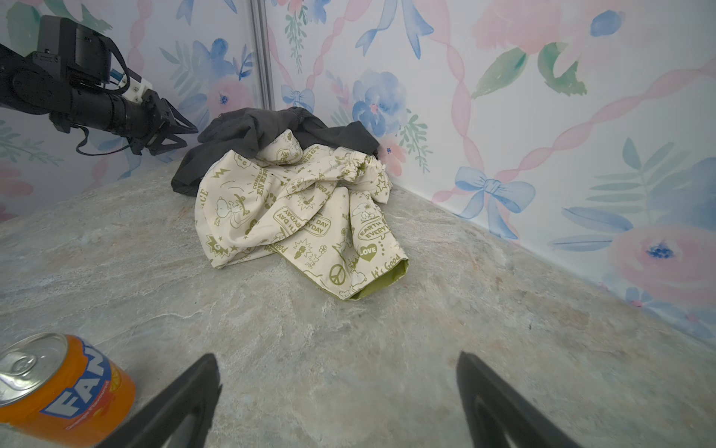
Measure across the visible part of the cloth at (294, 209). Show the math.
Physical span ~ 30.8 cm
Endpoints: (199, 185), (392, 234)
Span in the image = sqrt((392 - 199)**2 + (234 - 185)**2) = 199 px
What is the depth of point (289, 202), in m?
0.441
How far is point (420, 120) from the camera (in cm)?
54.3
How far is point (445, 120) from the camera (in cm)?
51.0
